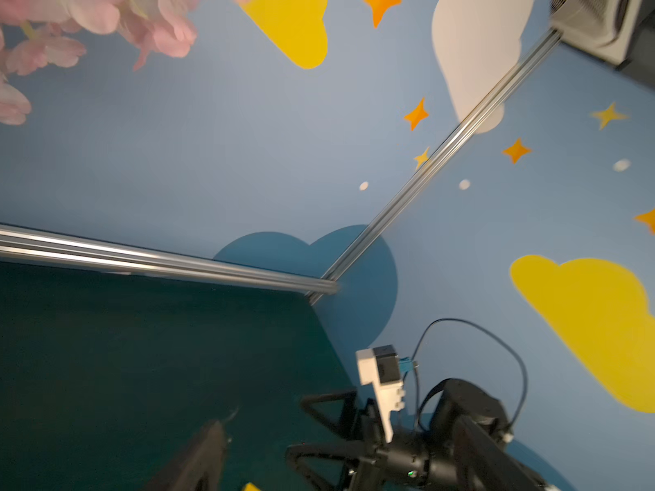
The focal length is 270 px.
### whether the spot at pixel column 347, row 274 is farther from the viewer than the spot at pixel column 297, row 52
yes

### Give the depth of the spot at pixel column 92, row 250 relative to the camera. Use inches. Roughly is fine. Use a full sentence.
Relative to the camera, the spot at pixel column 92, row 250 sits at a depth of 18 inches.

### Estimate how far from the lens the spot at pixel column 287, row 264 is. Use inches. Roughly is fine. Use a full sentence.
Seen from the camera, the spot at pixel column 287, row 264 lies at a depth of 30 inches.

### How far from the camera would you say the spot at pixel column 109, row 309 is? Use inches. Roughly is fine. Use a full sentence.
The camera sees the spot at pixel column 109, row 309 at a depth of 18 inches.

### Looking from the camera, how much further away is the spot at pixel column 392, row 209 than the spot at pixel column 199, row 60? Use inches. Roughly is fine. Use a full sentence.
The spot at pixel column 392, row 209 sits deeper in the scene than the spot at pixel column 199, row 60, by 16 inches.

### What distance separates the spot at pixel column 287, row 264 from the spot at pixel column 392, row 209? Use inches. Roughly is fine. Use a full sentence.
In the real scene, the spot at pixel column 287, row 264 and the spot at pixel column 392, row 209 are separated by 13 inches, point to point.

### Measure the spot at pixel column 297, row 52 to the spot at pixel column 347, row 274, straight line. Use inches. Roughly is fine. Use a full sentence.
The real-world distance between the spot at pixel column 297, row 52 and the spot at pixel column 347, row 274 is approximately 23 inches.

